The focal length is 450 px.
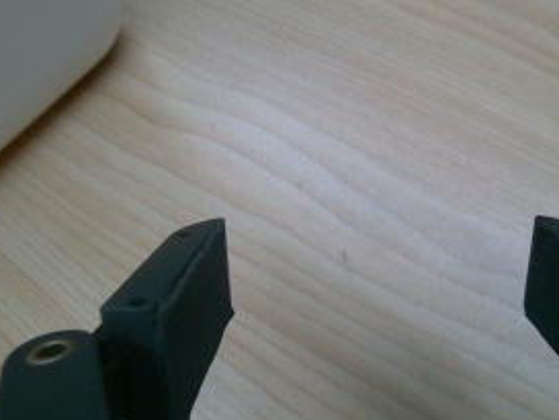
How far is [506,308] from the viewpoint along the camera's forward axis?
130 mm

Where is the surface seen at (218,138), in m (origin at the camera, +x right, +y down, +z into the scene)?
(-0.023, -0.028, 0.177)

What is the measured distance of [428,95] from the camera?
17.1 cm

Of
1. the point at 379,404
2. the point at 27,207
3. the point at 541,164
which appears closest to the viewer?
the point at 379,404

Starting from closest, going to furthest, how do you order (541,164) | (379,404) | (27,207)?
1. (379,404)
2. (541,164)
3. (27,207)

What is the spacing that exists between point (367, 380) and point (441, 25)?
0.495 ft

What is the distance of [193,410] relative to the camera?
0.13 m

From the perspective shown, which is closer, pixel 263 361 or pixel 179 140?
pixel 263 361

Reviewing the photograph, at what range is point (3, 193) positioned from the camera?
7.14 inches

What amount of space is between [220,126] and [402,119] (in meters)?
0.07

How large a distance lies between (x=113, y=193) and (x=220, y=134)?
4.5 centimetres

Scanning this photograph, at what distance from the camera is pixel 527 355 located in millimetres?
123

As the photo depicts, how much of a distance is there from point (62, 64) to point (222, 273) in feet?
0.44

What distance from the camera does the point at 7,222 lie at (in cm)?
17.5

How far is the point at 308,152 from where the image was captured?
6.61 inches

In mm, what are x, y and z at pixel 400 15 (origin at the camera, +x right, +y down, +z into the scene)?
(54, -87, 194)

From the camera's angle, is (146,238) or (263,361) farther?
(146,238)

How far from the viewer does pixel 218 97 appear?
0.615ft

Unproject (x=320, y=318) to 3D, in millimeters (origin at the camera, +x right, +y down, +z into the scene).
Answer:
(13, 34, 139)

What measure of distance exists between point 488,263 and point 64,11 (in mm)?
175

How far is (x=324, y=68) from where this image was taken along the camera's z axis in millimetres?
186

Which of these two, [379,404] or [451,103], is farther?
[451,103]

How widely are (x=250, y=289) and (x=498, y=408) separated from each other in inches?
3.24
